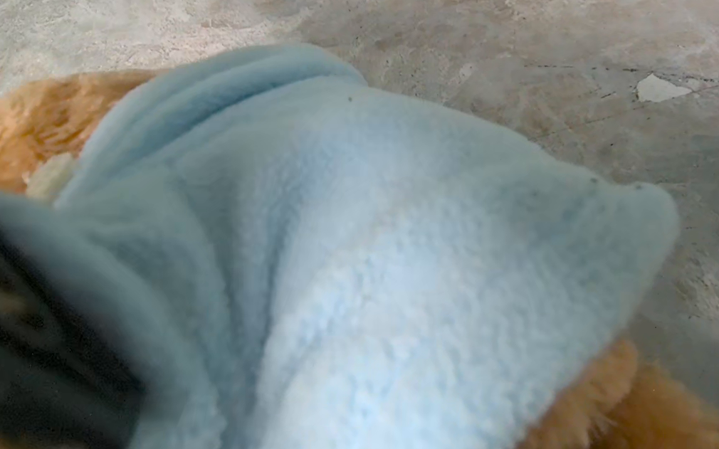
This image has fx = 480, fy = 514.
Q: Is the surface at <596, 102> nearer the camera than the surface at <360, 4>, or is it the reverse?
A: the surface at <596, 102>
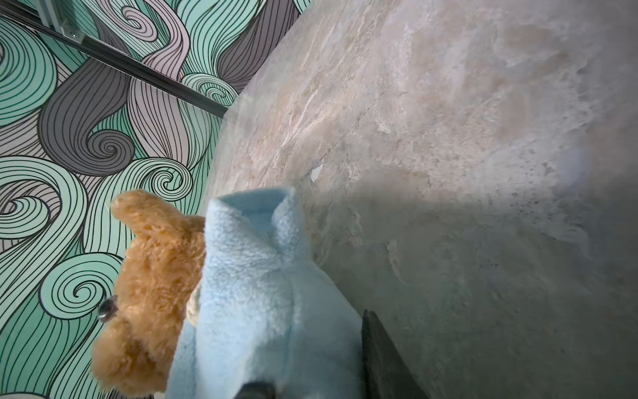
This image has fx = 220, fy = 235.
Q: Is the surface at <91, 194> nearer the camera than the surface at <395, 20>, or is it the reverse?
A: the surface at <395, 20>
